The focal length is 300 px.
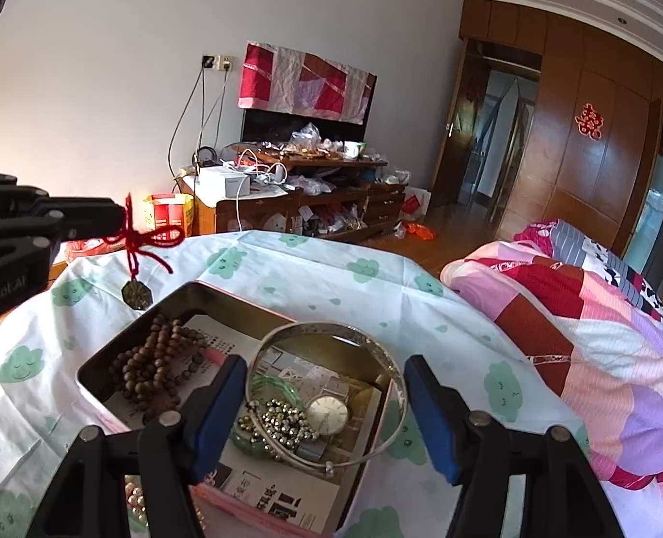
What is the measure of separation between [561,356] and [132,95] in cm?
170.9

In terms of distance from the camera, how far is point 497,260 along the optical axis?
78.4 centimetres

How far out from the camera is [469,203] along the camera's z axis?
3.957 meters

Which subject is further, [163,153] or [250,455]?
[163,153]

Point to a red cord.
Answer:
(148, 239)

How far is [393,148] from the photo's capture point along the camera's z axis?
2339 mm

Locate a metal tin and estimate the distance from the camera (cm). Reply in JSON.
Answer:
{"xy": [109, 349], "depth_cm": 16.5}

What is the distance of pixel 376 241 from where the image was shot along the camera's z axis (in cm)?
203.4

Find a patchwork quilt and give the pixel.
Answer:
[598,340]

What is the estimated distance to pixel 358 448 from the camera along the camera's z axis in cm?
18.6

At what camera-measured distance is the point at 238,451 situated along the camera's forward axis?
168 mm

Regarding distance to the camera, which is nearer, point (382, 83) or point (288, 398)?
point (288, 398)

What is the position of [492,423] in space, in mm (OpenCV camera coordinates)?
(47, 44, 68)

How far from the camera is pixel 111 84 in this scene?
85.4 cm

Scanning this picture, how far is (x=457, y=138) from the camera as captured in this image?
2915mm

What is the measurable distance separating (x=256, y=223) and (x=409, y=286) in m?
1.034

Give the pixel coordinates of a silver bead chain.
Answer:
[283,422]

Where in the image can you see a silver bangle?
(385, 354)

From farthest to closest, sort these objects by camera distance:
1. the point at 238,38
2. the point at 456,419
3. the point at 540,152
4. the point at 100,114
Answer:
the point at 540,152 > the point at 238,38 > the point at 100,114 > the point at 456,419

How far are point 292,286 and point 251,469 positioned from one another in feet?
0.718

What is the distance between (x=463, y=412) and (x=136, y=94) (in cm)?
154.7

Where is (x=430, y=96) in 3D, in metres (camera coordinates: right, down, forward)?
(0.935, -1.628, 2.344)

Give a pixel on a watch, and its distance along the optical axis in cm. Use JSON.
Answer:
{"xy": [327, 412], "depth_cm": 19.1}
